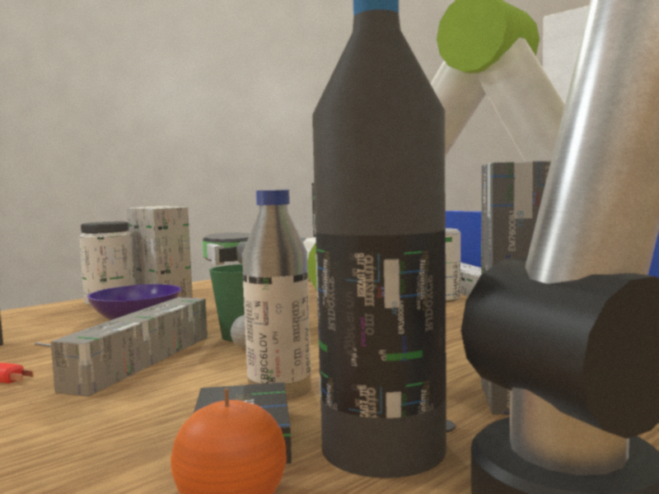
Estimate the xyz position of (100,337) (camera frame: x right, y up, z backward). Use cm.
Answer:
(-21.5, -8.4, -53.8)

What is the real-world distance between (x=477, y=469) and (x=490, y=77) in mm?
388

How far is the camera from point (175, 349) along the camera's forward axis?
25.66 inches

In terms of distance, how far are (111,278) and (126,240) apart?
6.5cm

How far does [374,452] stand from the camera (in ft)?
1.20

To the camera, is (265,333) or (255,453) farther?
(265,333)

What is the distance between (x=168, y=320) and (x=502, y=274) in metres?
0.42

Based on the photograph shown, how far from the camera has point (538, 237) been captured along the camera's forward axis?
317 mm

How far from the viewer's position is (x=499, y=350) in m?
0.31

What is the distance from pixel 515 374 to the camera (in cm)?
30.6

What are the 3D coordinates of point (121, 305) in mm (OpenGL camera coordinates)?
(-277, -77, -765)

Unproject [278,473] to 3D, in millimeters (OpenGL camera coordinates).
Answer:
(-28, -127, -323)

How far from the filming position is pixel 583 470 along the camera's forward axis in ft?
0.97

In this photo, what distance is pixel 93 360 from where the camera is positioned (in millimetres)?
527

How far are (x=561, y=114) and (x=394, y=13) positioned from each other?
247 millimetres

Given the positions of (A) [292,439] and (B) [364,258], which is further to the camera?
(A) [292,439]

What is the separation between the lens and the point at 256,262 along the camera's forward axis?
1.614 ft

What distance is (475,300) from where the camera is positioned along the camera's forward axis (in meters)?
0.33

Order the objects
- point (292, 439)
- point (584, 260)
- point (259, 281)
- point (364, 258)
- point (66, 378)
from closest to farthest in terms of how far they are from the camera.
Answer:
point (584, 260), point (364, 258), point (292, 439), point (259, 281), point (66, 378)

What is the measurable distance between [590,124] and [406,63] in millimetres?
115

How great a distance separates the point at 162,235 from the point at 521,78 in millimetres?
607

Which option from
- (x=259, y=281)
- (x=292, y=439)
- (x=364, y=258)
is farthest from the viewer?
(x=259, y=281)

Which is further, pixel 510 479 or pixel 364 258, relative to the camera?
pixel 364 258
